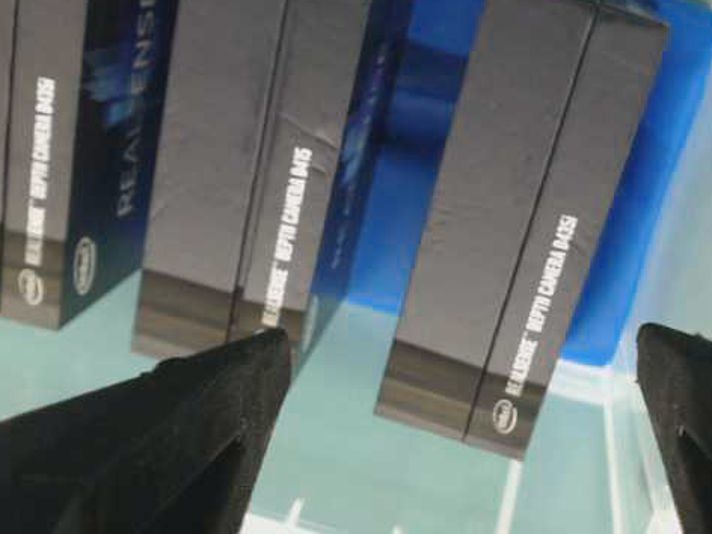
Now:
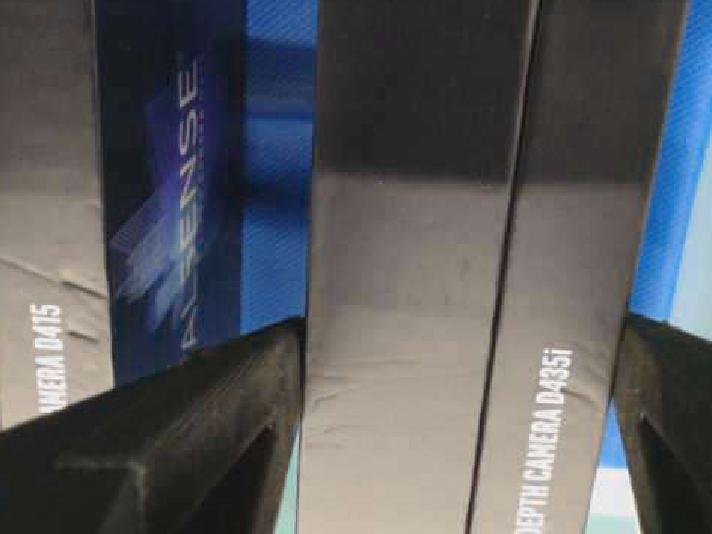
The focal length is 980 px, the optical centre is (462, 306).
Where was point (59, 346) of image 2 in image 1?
[305, 174]
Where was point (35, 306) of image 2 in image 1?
[298, 149]
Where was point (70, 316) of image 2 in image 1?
[314, 158]
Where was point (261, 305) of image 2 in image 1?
[381, 216]
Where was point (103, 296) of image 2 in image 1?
[335, 149]
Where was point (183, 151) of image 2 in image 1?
[376, 91]
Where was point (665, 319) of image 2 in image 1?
[644, 263]
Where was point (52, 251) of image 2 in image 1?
[316, 118]
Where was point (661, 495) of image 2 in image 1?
on the gripper
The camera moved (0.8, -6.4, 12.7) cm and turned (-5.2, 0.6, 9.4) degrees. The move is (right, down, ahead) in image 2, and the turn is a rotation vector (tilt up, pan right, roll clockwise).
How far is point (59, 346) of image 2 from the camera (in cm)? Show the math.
Same point in image 1: (305, 174)
Lens distortion: small
With the camera's turn undone = (305, 174) rotated by (5.2, -0.6, -9.4) degrees = (265, 111)
Disparity in y = 111 - 346 = -235 px
Pixels from centre = 111 - 306 = -195 px
Depth = (focal length * move down - pixels from centre * move ahead) / disparity = (980 * (-6.4) - (-195) * 12.7) / (-235) = (-6272 - (-2476.5)) / (-235) = -3795.5 / (-235) = 16.2 cm
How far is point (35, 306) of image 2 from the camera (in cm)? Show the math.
Same point in image 1: (298, 149)
Lens distortion: small
With the camera's turn undone = (298, 149) rotated by (5.2, -0.6, -9.4) degrees = (253, 87)
Disparity in y = 87 - 306 = -219 px
Pixels from centre = 87 - 306 = -219 px
Depth = (focal length * move down - pixels from centre * move ahead) / disparity = (980 * (-6.4) - (-219) * 12.7) / (-219) = (-6272 - (-2781.3)) / (-219) = -3490.7 / (-219) = 15.9 cm
